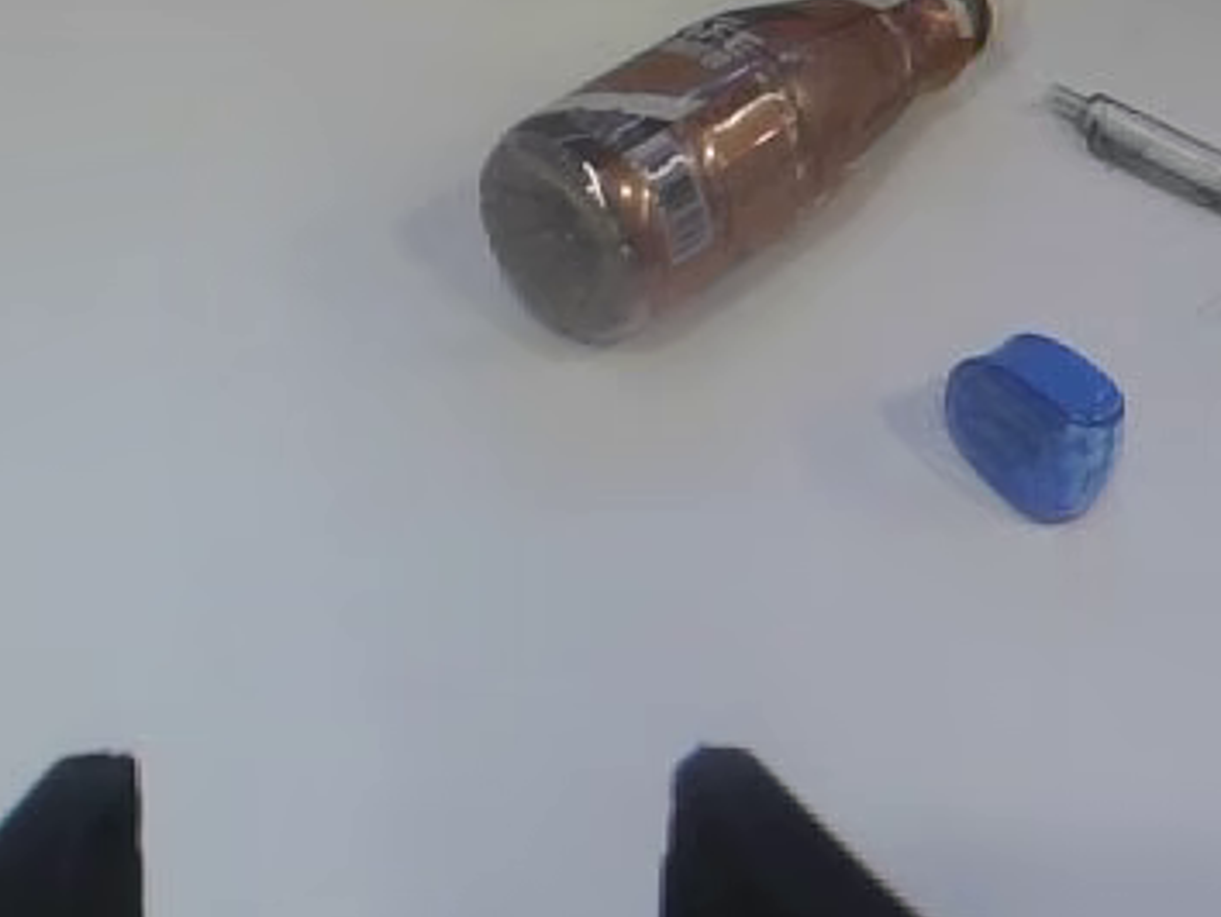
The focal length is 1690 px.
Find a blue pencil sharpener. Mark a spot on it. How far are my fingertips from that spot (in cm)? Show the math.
Where the fingertips would meet: pixel (403, 873), depth ~ 12.0 cm
Blue pencil sharpener: pixel (1033, 411), depth ~ 38.0 cm
Ahead = object depth - fingertip depth = 38.0 - 12.0 = 26.0 cm
Right of the fingertips ~ 14.5 cm
Down from the fingertips ~ -3.5 cm
Total distance = sqrt(ahead**2 + right**2 + down**2) = sqrt(26.0**2 + 14.5**2 + (-3.5)**2) = 30.0 cm
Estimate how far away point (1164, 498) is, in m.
0.401
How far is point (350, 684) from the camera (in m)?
0.374
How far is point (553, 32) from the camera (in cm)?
50.5
